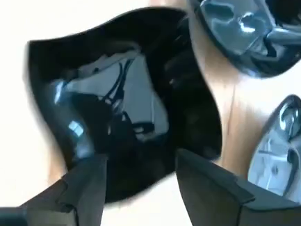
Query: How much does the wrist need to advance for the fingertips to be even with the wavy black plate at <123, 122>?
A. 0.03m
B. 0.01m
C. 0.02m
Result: A. 0.03m
